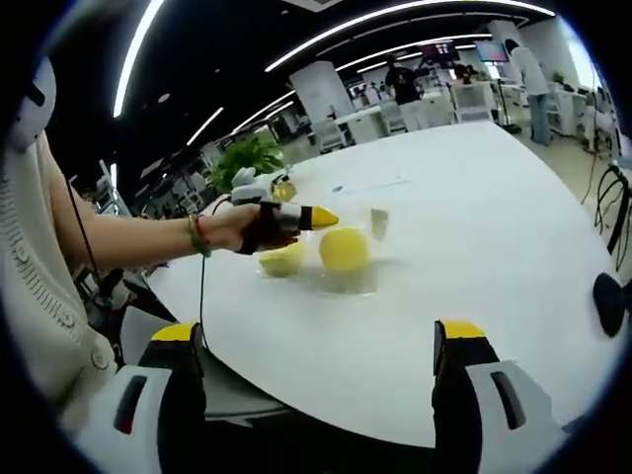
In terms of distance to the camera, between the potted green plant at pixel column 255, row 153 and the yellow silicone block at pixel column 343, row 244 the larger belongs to the potted green plant.
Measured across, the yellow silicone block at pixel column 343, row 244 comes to 8 centimetres.
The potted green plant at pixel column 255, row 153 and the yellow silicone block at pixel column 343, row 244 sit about 71 centimetres from each other.
